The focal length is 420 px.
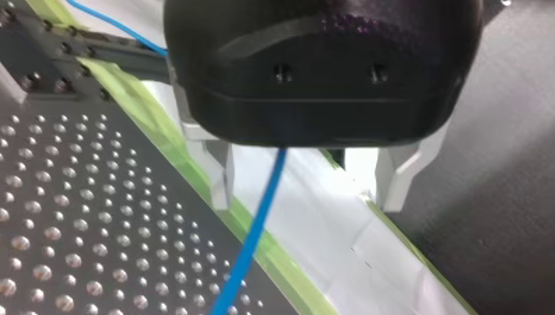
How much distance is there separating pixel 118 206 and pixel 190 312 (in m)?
0.09

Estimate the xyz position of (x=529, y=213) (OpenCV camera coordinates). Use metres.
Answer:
(0.426, 0.095, 0.720)

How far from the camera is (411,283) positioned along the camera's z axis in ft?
1.99

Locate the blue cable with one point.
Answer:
(255, 230)

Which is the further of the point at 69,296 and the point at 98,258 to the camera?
the point at 98,258

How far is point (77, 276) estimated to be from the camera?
0.760 ft

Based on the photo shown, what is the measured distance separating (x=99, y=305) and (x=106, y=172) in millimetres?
110

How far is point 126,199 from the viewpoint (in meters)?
0.30

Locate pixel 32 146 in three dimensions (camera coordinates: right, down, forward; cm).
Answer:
(-16.0, -0.7, 27.9)

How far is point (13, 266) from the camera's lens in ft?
0.69

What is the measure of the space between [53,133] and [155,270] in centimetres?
12.3

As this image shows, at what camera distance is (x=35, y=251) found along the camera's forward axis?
0.741ft

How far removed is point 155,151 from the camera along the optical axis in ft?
1.23

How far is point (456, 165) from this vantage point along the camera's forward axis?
30.18 inches

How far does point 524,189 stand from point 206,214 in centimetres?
60.1

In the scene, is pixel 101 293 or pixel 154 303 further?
pixel 154 303

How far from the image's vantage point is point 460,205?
0.77 m

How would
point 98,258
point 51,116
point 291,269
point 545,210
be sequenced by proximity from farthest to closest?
point 545,210, point 291,269, point 51,116, point 98,258
